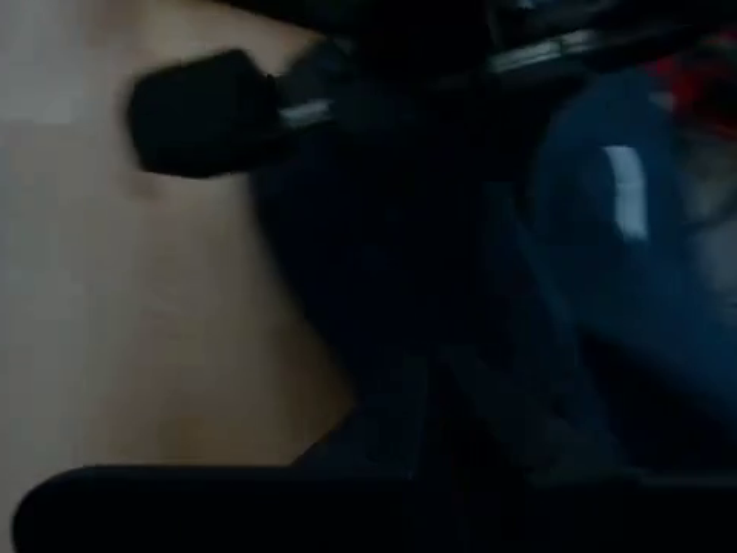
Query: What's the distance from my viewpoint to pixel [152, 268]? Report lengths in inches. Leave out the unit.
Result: 10.3
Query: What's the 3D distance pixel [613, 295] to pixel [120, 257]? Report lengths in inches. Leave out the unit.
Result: 9.2
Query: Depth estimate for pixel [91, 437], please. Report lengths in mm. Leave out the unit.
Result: 198
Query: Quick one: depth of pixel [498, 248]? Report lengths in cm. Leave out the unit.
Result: 17.5
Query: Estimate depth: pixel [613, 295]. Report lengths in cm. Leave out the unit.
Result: 19.6
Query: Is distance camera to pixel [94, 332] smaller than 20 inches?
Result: yes
